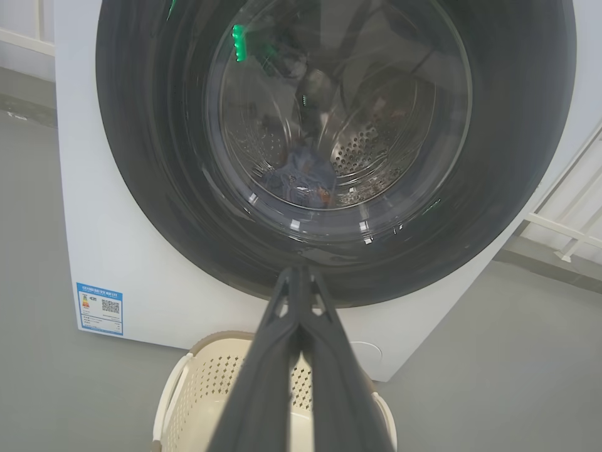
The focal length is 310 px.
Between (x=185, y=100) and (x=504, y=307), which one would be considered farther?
(x=504, y=307)

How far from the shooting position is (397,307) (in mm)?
484

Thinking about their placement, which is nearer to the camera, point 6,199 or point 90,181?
point 90,181

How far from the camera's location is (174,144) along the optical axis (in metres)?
0.321

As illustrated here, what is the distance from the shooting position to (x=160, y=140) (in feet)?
1.027

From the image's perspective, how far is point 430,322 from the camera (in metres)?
0.506

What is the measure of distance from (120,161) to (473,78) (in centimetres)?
37.4

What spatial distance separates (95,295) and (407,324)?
1.616 ft

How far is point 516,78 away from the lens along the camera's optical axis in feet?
0.920

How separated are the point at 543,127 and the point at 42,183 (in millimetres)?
995

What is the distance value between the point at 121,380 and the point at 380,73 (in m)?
0.572

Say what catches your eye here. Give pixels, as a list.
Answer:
- perforated steel drum [360,150]

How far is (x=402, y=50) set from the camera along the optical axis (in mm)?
315

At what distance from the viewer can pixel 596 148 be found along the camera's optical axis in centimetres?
102.8

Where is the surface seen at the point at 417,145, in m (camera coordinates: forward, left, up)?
(0.374, -0.146, 0.100)

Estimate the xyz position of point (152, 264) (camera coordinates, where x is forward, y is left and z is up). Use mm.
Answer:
(424, 204, -54)

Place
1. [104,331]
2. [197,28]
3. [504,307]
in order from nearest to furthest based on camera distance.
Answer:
[197,28], [104,331], [504,307]

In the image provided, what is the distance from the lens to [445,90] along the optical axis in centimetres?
32.6
